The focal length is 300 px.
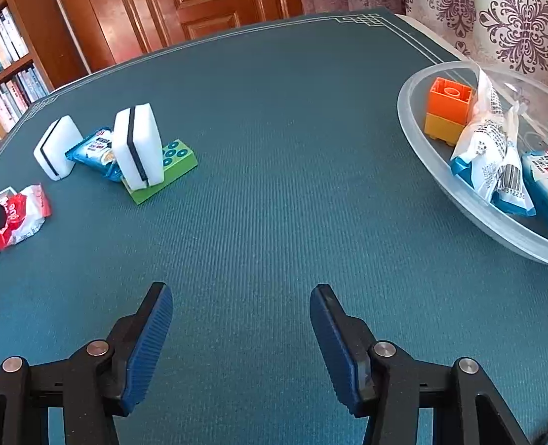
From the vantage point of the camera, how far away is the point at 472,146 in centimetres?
14.0

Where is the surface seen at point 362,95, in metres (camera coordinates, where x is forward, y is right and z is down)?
(0.266, 0.088, -0.120)

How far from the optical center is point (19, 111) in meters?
0.816

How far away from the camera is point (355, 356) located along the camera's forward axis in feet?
0.252

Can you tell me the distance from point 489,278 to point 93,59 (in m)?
1.256

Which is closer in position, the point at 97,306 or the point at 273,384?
the point at 273,384

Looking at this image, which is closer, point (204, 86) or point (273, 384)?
point (273, 384)

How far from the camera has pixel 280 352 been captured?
5.54 inches

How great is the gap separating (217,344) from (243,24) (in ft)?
3.334

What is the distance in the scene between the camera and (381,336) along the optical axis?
13.7cm

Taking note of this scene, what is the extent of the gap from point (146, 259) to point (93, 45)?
108.7 cm

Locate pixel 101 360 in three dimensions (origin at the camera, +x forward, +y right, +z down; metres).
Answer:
(0.067, -0.046, 0.039)

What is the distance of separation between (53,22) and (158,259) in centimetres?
108.7

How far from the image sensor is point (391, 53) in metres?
0.320

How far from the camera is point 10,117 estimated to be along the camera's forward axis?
0.819 metres

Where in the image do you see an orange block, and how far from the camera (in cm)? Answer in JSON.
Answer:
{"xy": [450, 104], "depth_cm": 17.9}

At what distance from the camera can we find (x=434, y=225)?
17.0 centimetres

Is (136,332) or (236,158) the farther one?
(236,158)
